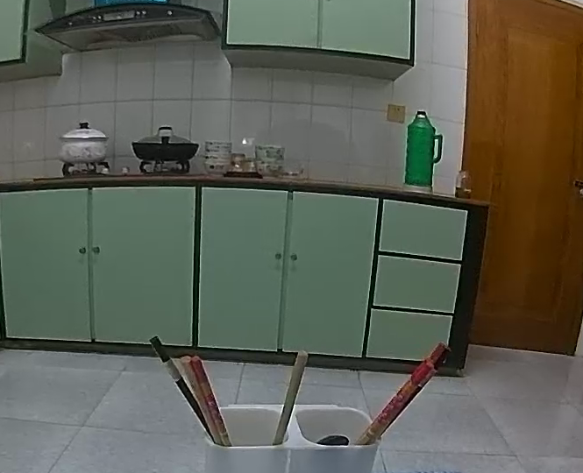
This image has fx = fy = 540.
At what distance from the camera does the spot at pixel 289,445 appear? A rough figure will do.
The spot at pixel 289,445 sits about 16 inches away.

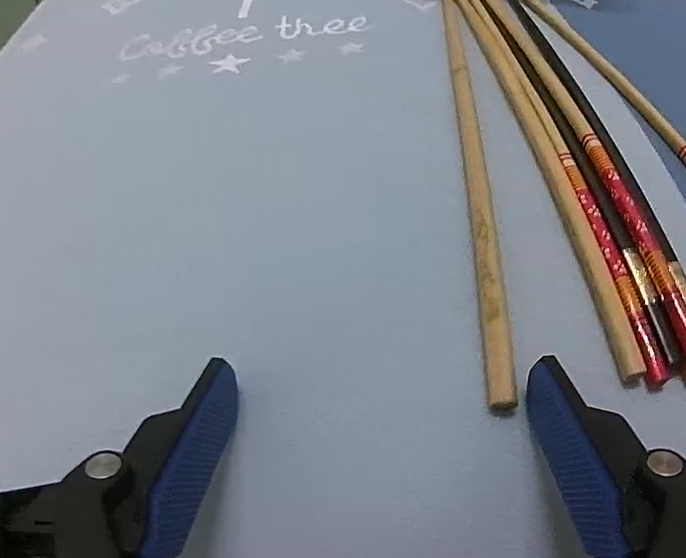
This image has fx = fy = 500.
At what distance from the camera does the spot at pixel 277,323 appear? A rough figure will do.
The spot at pixel 277,323 sits about 5 inches away.

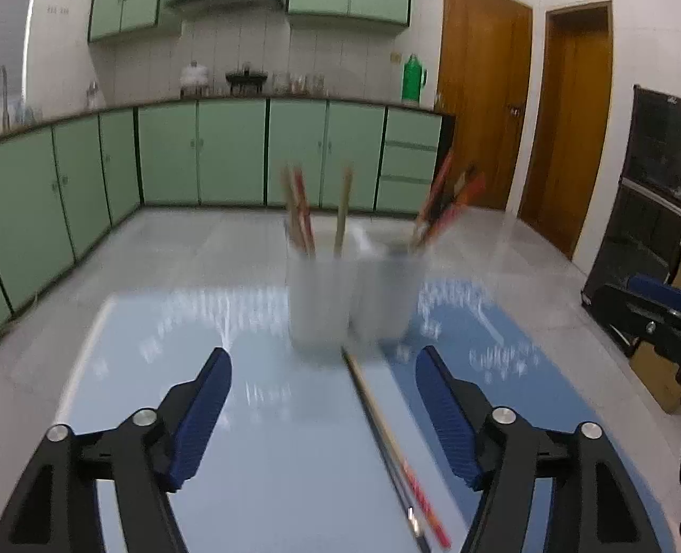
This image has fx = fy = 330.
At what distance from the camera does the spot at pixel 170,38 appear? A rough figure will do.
The spot at pixel 170,38 sits about 72 inches away.

